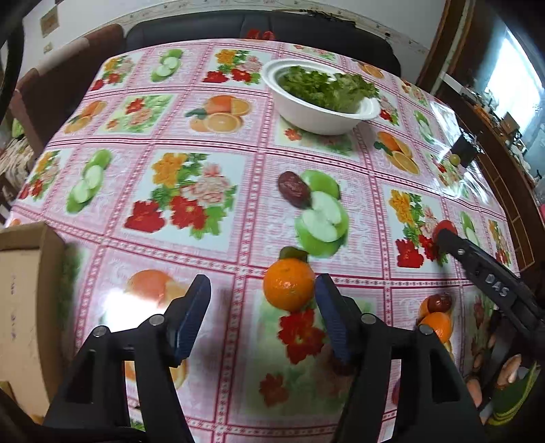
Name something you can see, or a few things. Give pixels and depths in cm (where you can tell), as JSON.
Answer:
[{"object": "mandarin orange", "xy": [290, 285], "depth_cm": 12.0}, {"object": "dark red date", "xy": [294, 188], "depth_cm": 16.6}, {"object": "cardboard box", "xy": [24, 307]}, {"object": "fruit-print tablecloth", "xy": [204, 239], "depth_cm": 15.6}]

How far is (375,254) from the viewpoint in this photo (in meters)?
0.163

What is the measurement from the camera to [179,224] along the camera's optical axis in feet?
0.523

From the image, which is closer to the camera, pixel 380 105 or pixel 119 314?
pixel 119 314

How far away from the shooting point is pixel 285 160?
0.658ft

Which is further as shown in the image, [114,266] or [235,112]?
[235,112]

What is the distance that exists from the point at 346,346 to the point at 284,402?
0.087m

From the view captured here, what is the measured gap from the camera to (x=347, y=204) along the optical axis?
0.184 metres

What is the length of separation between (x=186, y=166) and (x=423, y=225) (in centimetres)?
26.0

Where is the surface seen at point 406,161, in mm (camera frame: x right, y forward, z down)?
(202, 233, -88)

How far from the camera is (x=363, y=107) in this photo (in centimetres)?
20.3

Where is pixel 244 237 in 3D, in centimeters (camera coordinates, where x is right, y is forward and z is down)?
(-1.4, 16.0, 1.1)

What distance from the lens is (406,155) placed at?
0.240 metres

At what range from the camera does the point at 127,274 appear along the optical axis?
0.134 meters

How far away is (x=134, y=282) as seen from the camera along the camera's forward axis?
5.23 inches

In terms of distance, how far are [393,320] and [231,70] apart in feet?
1.248

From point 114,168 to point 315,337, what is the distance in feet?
0.804

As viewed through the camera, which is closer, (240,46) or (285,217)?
(285,217)
